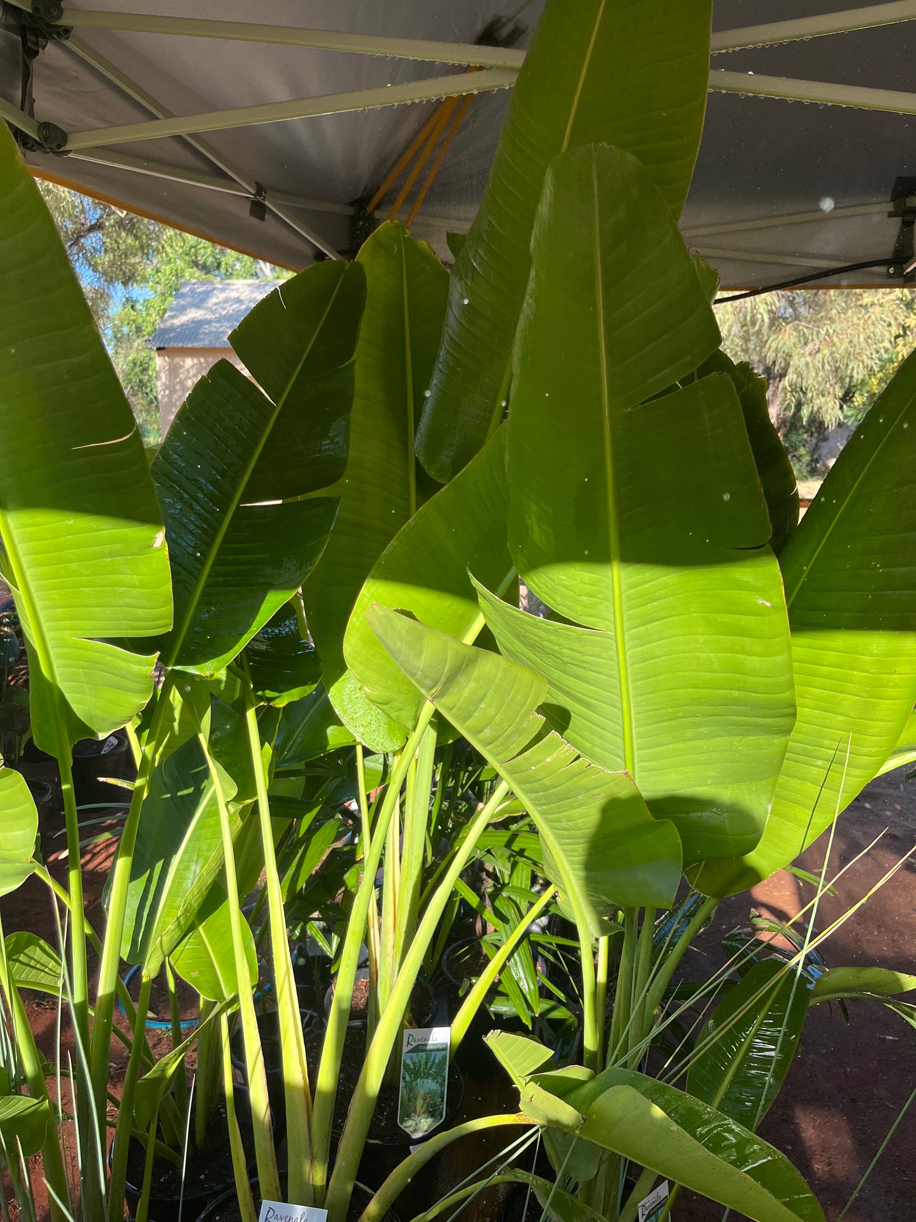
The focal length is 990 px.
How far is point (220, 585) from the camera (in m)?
1.03
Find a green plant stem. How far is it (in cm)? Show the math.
Location: (283, 994)
Opposite edges: (250, 701), (305, 1203)
Size in pixels = √((305 - 250)² + (1203 - 701)²) = 505 px
Actual size ≈ 52.4 cm
Distance = focal length × actual size / size in pixels = 990 × 52.4 / 505 = 102.7 cm
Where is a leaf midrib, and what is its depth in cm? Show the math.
Location: (611, 513)
Opposite edges: (591, 162), (631, 772)
Size in pixels = √((631 - 591)² + (772 - 162)²) = 611 px
Actual size ≈ 52.2 cm
Distance = focal length × actual size / size in pixels = 990 × 52.2 / 611 = 84.6 cm
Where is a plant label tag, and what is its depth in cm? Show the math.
Location: (423, 1078)
Opposite edges: (416, 1139), (430, 1027)
Size in pixels = √((430 - 416)² + (1139 - 1027)²) = 113 px
Actual size ≈ 13.3 cm
Distance = focal length × actual size / size in pixels = 990 × 13.3 / 113 = 116.5 cm
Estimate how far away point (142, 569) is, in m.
0.90
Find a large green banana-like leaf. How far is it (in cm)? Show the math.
Location: (643, 513)
Opposite edges: (579, 151), (706, 855)
Size in pixels = √((706 - 579)² + (855 - 151)²) = 715 px
Actual size ≈ 57.8 cm
Distance = focal length × actual size / size in pixels = 990 × 57.8 / 715 = 80.0 cm
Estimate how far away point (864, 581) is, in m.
0.87
